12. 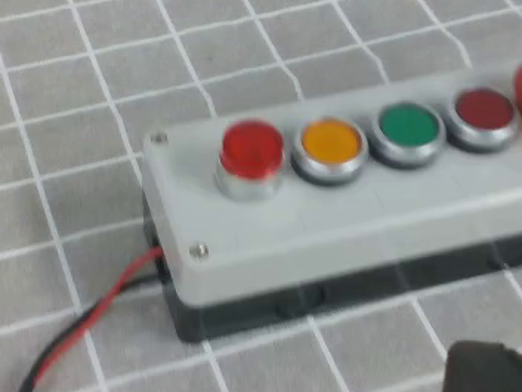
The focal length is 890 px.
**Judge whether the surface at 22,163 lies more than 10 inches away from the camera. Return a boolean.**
True

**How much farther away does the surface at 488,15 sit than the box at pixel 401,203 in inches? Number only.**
7

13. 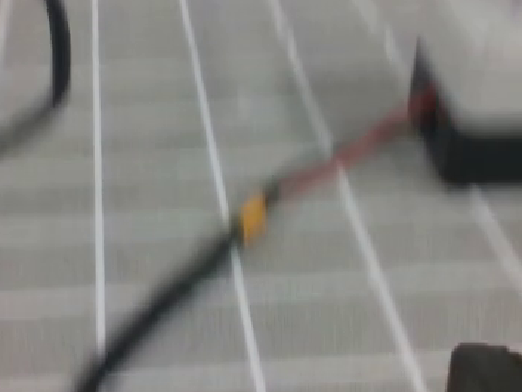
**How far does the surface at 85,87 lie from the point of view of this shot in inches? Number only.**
16

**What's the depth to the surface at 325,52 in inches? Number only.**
18

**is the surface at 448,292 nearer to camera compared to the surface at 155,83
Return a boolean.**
True

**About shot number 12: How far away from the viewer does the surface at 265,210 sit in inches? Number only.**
14

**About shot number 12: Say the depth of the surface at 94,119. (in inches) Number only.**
18

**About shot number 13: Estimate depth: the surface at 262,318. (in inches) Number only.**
12

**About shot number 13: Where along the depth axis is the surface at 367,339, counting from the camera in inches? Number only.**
12

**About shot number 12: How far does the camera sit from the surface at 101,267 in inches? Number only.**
16

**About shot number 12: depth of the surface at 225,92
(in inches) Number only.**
19

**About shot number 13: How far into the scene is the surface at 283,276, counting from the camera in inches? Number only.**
13

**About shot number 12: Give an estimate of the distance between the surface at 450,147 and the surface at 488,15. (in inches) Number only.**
7

